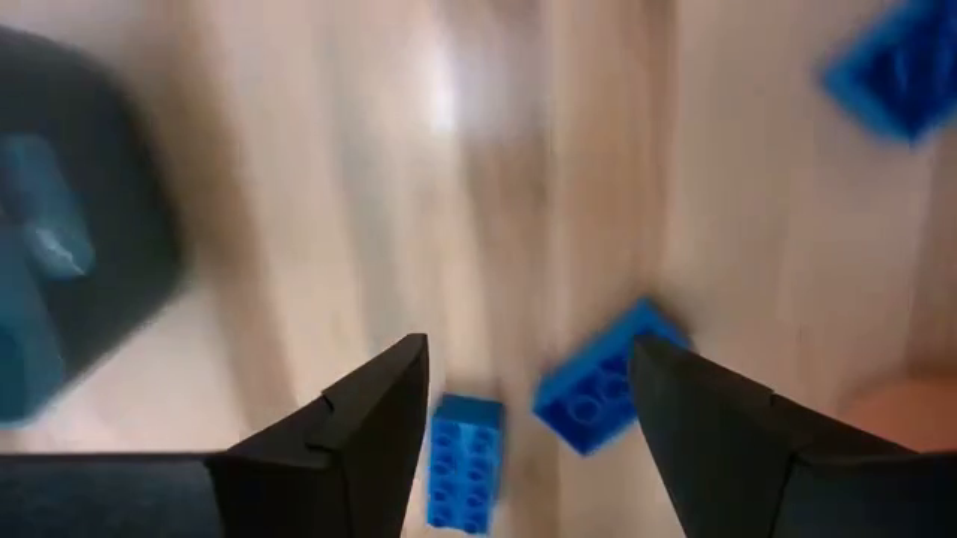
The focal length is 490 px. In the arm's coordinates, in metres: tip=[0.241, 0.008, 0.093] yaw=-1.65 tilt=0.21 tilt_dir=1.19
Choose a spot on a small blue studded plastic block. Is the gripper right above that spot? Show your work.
Small blue studded plastic block: pixel (467, 419)
Spot straight below the gripper: (553, 257)
Gap right in the image ≈ -0.035 m
Gap up in the image ≈ -0.074 m
Image right, in the arm's axes = (cos(yaw), sin(yaw)) = (cos(-1.65), sin(-1.65)) = (-0.079, -0.997)
Image up, in the arm's axes = (-sin(yaw), cos(yaw)) = (0.997, -0.079)
Move = gap right × image right + gap up × image up = -0.035 × (-0.079, -0.997) + (-0.074) × (0.997, -0.079) = (-0.071, 0.041) m
New position = tip + move = (0.241, 0.008) + (-0.071, 0.041) = (0.170, 0.049) m
Length of the move = √((-0.071)² + 0.041²) = 0.082 m
Lined up (within 0.02 m)? 0.082 ≥ 0.02, so no
